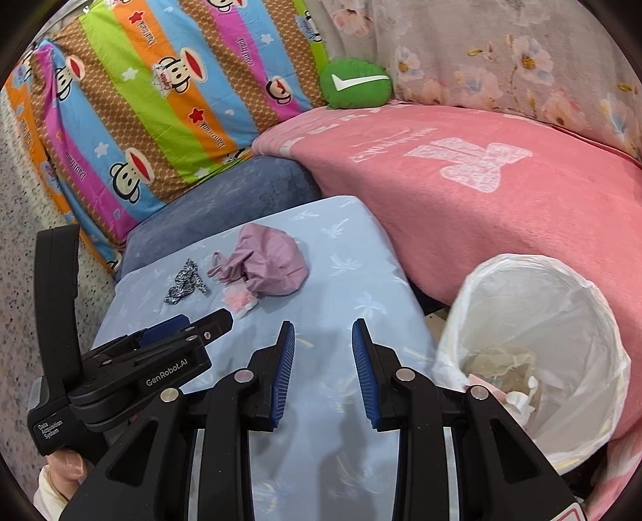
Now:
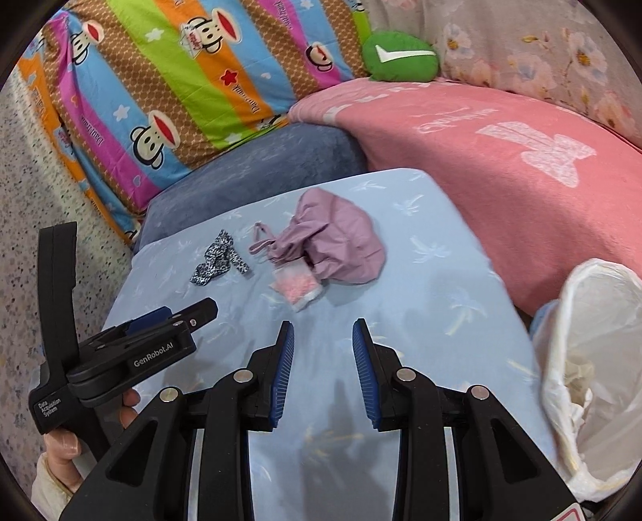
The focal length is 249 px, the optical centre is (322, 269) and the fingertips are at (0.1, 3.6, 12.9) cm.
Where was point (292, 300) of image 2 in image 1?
[235, 310]
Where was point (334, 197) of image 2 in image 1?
[266, 229]
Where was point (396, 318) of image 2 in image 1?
[311, 319]
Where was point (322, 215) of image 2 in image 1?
[255, 244]
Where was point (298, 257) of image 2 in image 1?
[240, 278]
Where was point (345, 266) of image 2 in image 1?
[267, 281]
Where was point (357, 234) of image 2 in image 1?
[281, 256]
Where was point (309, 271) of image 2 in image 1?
[246, 287]
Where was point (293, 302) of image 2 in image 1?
[236, 311]
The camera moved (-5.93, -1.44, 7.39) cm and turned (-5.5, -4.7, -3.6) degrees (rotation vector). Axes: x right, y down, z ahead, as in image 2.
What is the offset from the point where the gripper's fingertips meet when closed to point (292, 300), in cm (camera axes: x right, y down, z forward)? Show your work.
Same point in image 1: (235, 310)
Lens distortion: too large to triangulate
Depth: about 24.6 cm
Right of the camera = (x - centre x) * depth / focal length = (292 - 322) * 24.6 / 249 = -3.0 cm
Down from the camera = (y - centre y) * depth / focal length = (300 - 269) * 24.6 / 249 = 3.1 cm
Offset = (right, down, depth) - fingertips = (-3.0, 3.1, 24.6) - (0.1, 3.6, 12.9) = (-3.1, -0.5, 11.7) cm
Would closing now pinch that exact spot? no
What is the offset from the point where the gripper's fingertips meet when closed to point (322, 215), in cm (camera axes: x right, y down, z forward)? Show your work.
Same point in image 1: (255, 244)
Lens distortion: too large to triangulate
Depth: about 24.4 cm
Right of the camera = (x - centre x) * depth / focal length = (322 - 322) * 24.4 / 249 = 0.0 cm
Down from the camera = (y - centre y) * depth / focal length = (215 - 269) * 24.4 / 249 = -5.3 cm
Offset = (right, down, depth) - fingertips = (0.0, -5.3, 24.4) - (0.1, 3.6, 12.9) = (-0.1, -8.9, 11.5) cm
Would closing now pinch that exact spot? no
